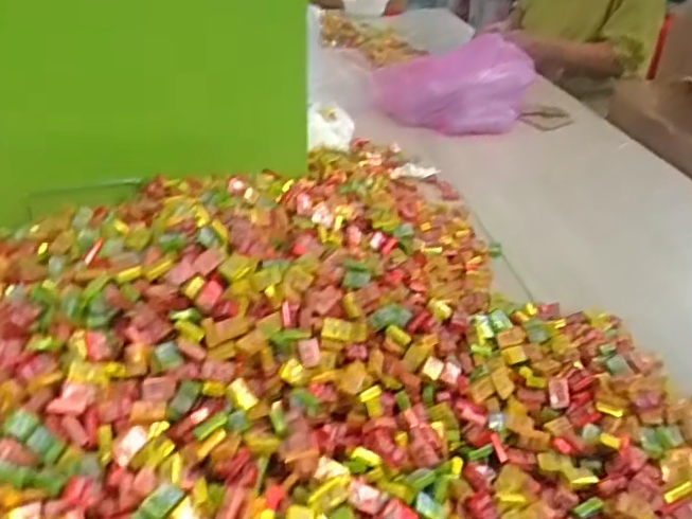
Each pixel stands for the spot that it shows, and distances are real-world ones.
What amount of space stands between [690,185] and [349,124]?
27.27 inches

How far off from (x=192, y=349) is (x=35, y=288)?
0.173m

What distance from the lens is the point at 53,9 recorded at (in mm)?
851

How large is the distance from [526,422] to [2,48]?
2.745ft

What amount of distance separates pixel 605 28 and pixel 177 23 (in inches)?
58.93

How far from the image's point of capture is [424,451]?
49.9cm

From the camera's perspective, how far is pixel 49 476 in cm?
43.2

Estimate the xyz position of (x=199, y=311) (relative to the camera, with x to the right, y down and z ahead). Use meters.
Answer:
(-0.131, 0.047, 0.545)

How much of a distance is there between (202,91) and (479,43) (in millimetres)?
787

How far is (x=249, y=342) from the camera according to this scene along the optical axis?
53.1 centimetres

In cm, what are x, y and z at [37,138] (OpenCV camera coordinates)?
(-46.1, -18.2, 91.3)

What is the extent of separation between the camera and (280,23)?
2.885 ft

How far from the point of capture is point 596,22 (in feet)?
6.222

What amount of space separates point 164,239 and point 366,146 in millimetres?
675

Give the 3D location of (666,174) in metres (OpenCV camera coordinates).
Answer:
(0.626, -0.167, 1.192)

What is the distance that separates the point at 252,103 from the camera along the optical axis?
93.2cm

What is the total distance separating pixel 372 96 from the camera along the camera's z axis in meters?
1.400

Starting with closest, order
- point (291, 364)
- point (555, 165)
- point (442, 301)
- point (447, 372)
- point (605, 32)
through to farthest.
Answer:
point (291, 364), point (447, 372), point (442, 301), point (555, 165), point (605, 32)

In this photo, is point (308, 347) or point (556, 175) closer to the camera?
point (308, 347)

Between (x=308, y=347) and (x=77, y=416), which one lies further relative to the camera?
(x=308, y=347)

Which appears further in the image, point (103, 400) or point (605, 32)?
point (605, 32)

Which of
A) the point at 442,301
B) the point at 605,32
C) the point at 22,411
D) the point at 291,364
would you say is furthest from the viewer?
the point at 605,32

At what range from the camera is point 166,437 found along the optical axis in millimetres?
465
